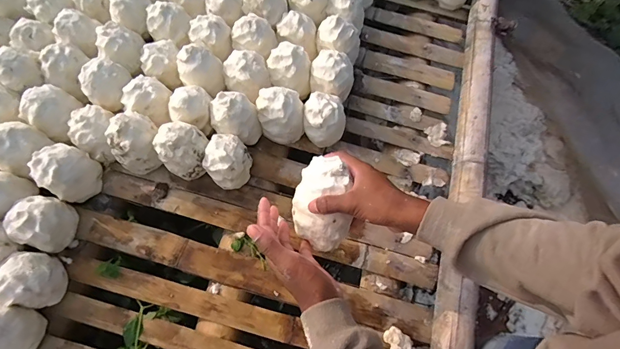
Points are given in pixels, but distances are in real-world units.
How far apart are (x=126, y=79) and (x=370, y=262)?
1.813 ft

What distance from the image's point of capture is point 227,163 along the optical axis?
58.2cm

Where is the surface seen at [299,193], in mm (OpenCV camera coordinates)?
(-17, 26, 507)

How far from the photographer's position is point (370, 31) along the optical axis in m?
0.833

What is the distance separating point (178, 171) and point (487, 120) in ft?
1.909

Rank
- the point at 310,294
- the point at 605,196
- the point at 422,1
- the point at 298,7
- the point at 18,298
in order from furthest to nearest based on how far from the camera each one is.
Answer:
the point at 605,196 → the point at 422,1 → the point at 298,7 → the point at 18,298 → the point at 310,294

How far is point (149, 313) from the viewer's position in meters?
0.592

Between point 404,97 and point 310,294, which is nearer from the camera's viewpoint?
point 310,294

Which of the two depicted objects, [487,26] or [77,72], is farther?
[487,26]

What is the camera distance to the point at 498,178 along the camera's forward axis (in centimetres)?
130.4

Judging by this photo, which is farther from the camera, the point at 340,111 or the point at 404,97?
the point at 404,97

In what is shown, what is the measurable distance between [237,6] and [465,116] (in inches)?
19.82

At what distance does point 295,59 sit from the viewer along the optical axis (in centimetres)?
66.0

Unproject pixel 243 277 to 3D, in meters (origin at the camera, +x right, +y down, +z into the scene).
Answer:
(-0.116, 0.179, 0.622)

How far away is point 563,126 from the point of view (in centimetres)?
133.3

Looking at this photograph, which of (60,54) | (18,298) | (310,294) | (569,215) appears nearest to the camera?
(310,294)

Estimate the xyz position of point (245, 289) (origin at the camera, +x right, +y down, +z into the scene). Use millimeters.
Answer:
(-114, 200, 622)

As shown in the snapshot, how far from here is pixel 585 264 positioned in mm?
356

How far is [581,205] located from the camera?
4.647 feet

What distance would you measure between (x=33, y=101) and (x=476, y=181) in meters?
0.781

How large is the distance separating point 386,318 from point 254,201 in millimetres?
308

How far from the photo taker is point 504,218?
402 mm

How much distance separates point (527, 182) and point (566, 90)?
343mm
